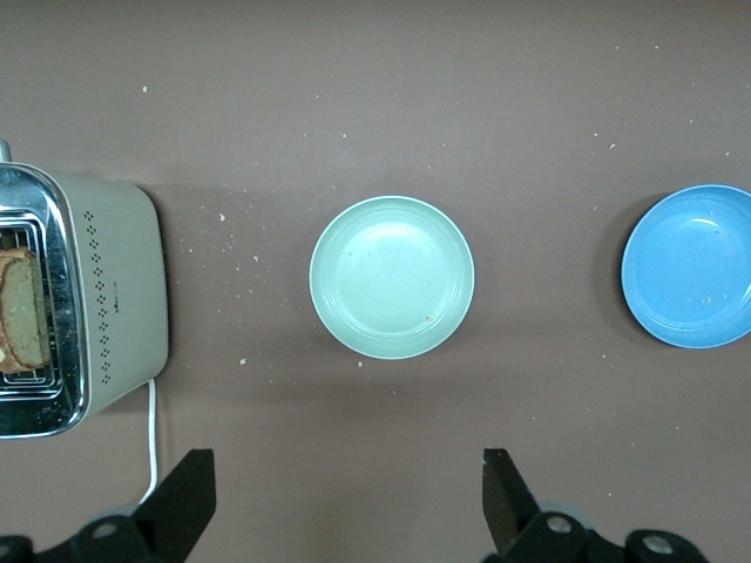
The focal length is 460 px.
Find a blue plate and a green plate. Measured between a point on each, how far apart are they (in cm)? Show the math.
Blue plate: at (691, 266), depth ≈ 55.6 cm
Green plate: at (392, 277), depth ≈ 56.6 cm
Difference across the image ≈ 36.9 cm
Depth difference = 56.6 - 55.6 = 1.0 cm
Distance = √(difference across the image² + depth difference²) = √(36.9² + 1.0²) = 36.9 cm
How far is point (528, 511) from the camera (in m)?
0.11
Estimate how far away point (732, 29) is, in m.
0.53
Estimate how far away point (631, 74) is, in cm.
53.8
